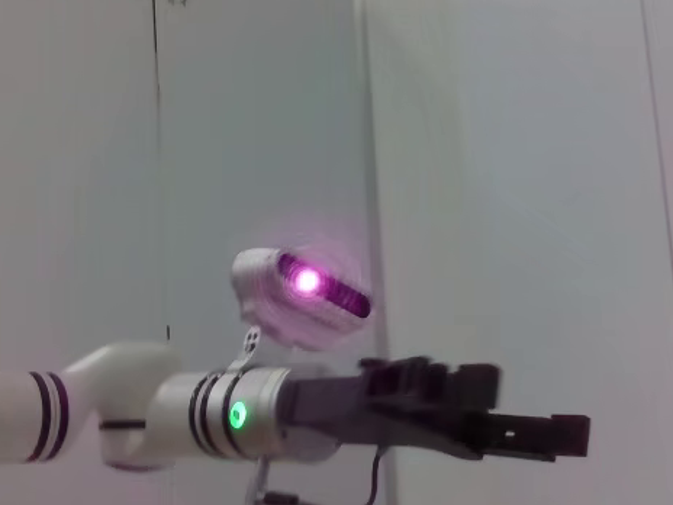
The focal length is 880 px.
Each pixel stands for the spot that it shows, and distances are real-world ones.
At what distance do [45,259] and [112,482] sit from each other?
14.02 inches

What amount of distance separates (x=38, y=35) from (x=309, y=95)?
0.448 metres

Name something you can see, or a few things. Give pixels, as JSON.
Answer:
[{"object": "small green light", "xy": [237, 415]}]

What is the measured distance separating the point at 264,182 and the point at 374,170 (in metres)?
0.183

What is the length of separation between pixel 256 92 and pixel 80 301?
0.448m

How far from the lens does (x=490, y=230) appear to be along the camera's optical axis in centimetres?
104.0

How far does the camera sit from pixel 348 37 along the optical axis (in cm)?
151.3

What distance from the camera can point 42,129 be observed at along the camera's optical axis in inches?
54.93

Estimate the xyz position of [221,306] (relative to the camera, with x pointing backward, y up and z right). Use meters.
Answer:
(-1.394, -0.087, -0.184)

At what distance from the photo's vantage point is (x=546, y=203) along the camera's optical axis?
917 millimetres

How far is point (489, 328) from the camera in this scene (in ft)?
3.447

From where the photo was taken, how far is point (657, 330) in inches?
29.61

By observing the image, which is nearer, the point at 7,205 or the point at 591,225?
the point at 591,225

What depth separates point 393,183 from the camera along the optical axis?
4.441ft

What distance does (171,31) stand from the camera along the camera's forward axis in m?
1.467

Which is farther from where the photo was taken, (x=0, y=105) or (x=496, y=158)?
(x=0, y=105)

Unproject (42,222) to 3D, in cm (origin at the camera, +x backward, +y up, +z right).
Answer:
(-136.9, 4.6, -45.8)
